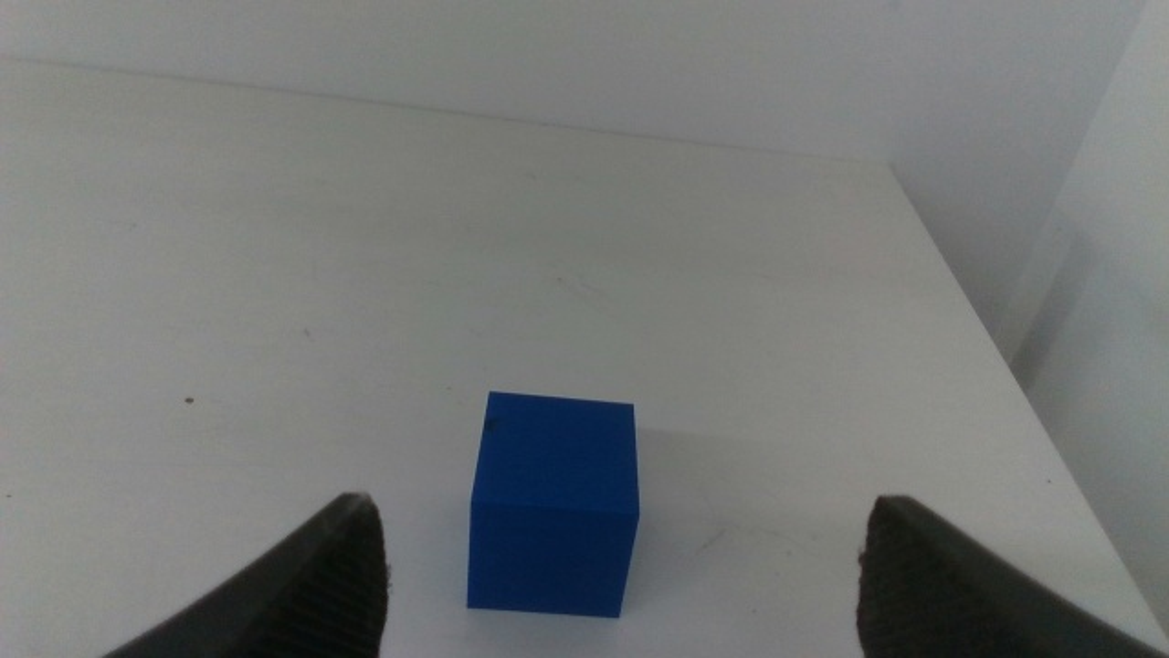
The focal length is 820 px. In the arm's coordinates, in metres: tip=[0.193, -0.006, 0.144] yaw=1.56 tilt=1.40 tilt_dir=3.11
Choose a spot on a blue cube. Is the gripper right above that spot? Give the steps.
Blue cube: pixel (554, 503)
Where the gripper would land: below the image
Offset right in the image ≈ -0.007 m
Offset up in the image ≈ 0.094 m
Image right, in the arm's axes = (cos(yaw), sin(yaw)) = (cos(1.56), sin(1.56)) = (0.011, 1.000)
Image up, in the arm's axes = (-sin(yaw), cos(yaw)) = (-1.000, 0.011)
Move = offset right × image right + offset up × image up = -0.007 × (0.011, 1.000) + 0.094 × (-1.000, 0.011) = (-0.094, -0.006) m
Target = tip + move = (0.193, -0.006) + (-0.094, -0.006) = (0.099, -0.012) m
Length of the move = √((-0.094)² + (-0.006)²) = 0.094 m
Lined up (within 0.02 m)? 0.094 ≥ 0.02, so no
